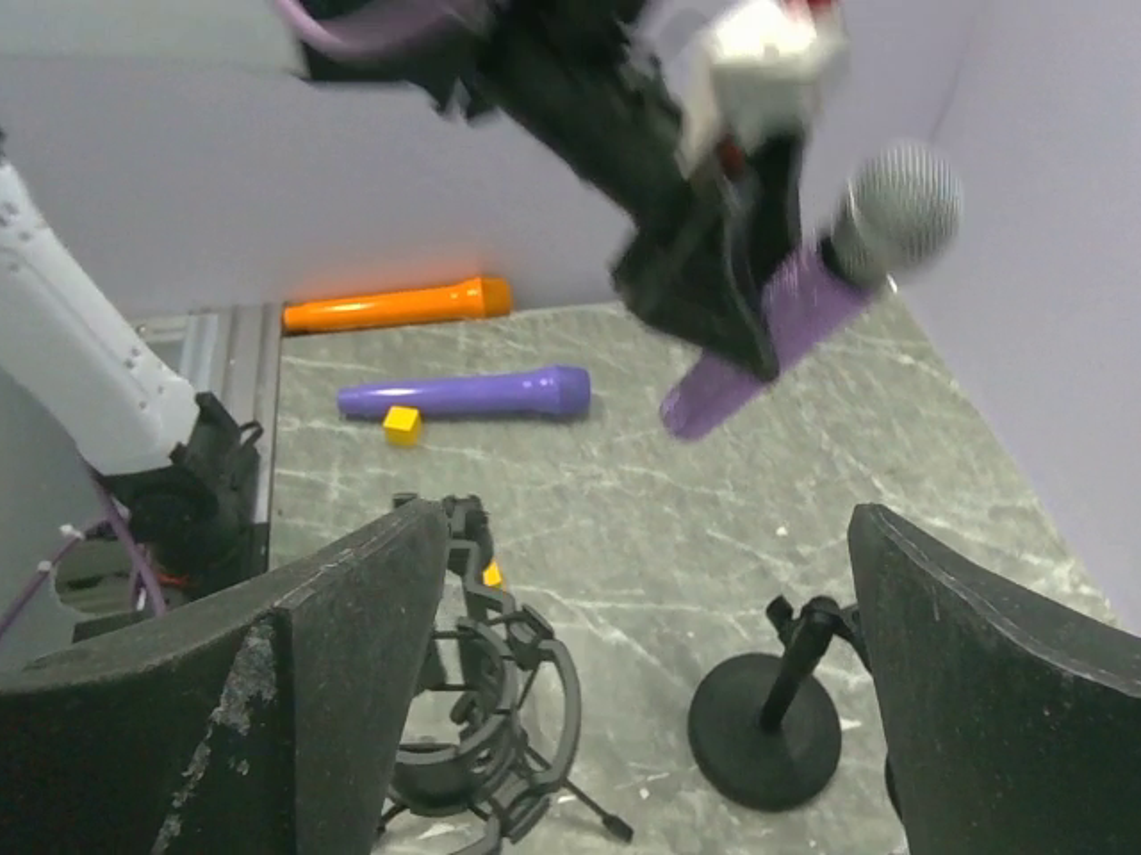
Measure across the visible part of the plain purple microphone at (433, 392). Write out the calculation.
True size ~ 23.6 cm
Edge pixels: (337, 393), (590, 391)
Apparent size = sqrt((590 - 337)**2 + (393 - 391)**2) = 253 px
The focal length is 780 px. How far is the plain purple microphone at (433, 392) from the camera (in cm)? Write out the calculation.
Depth = focal length * true size / apparent size = 780 * 23.6 / 253 = 72.8 cm
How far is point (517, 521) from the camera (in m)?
0.682
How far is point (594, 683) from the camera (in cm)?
59.3
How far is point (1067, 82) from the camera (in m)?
0.694
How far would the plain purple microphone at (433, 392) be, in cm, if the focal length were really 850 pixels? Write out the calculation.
Depth = focal length * true size / apparent size = 850 * 23.6 / 253 = 79.3 cm
